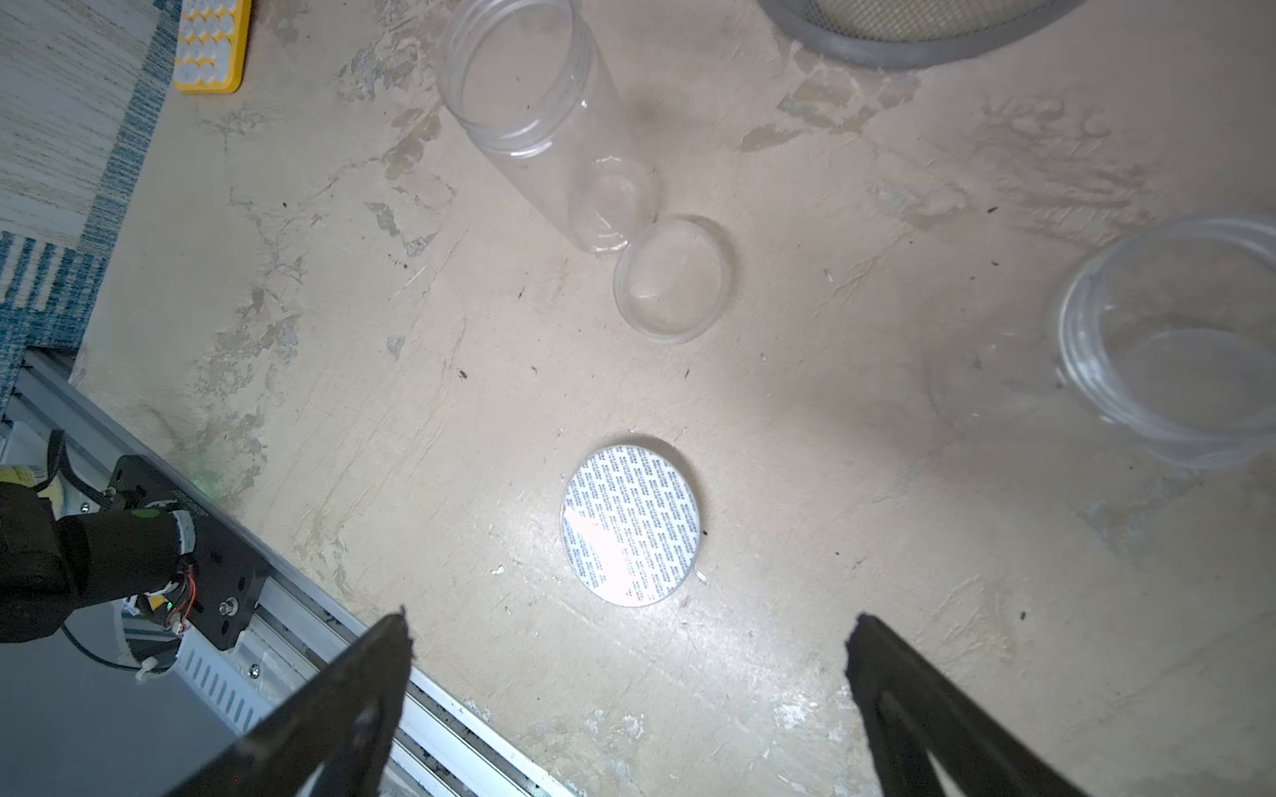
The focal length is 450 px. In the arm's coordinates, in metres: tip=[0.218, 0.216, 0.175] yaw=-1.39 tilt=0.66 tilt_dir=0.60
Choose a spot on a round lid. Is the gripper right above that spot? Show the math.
Round lid: at (631, 516)
Going straight down, the gripper lands at: (721, 532)
Error right in the picture ~ -0.049 m
Error up in the picture ~ 0.007 m
Picture right, in the arm's axes = (cos(yaw), sin(yaw)) = (cos(-1.39), sin(-1.39)) = (0.180, -0.984)
Picture up, in the arm's axes = (-sin(yaw), cos(yaw)) = (0.984, 0.180)
Move = error right * picture right + error up * picture up = -0.049 * (0.180, -0.984) + 0.007 * (0.984, 0.180) = (-0.002, 0.049) m
Target = tip + move = (0.218, 0.216) + (-0.002, 0.049) = (0.216, 0.265) m
Length of the move = sqrt((-0.002)**2 + 0.049**2) = 0.049 m
Lined up (within 0.02 m)? 0.049 >= 0.02, so no
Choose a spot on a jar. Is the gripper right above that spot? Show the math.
Jar: at (538, 109)
Going straight down, the gripper lands at: (721, 532)
Error right in the picture ~ -0.052 m
Error up in the picture ~ 0.160 m
Picture right, in the arm's axes = (cos(yaw), sin(yaw)) = (cos(-1.39), sin(-1.39)) = (0.180, -0.984)
Picture up, in the arm's axes = (-sin(yaw), cos(yaw)) = (0.984, 0.180)
Move = error right * picture right + error up * picture up = -0.052 * (0.180, -0.984) + 0.160 * (0.984, 0.180) = (0.148, 0.080) m
Target = tip + move = (0.218, 0.216) + (0.148, 0.080) = (0.366, 0.296) m
Length of the move = sqrt(0.148**2 + 0.080**2) = 0.168 m
Lined up (within 0.02 m)? 0.168 >= 0.02, so no
